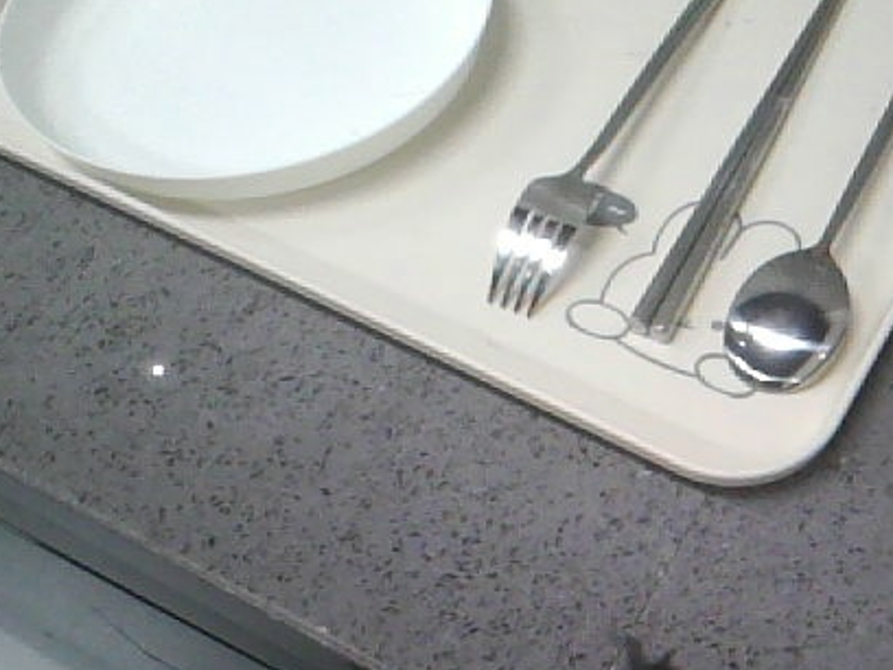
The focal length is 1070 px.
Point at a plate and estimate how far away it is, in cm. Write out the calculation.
Position in the image: (187, 79)
Edge pixels: (3, 79), (462, 79)
Size in the image = 462 - 3 = 459 px
Actual size ≈ 16.6 cm
Depth = focal length × actual size / size in the image = 1070 × 16.6 / 459 = 38.7 cm
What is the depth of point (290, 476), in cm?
32.7
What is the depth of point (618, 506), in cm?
31.8
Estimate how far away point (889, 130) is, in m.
0.379
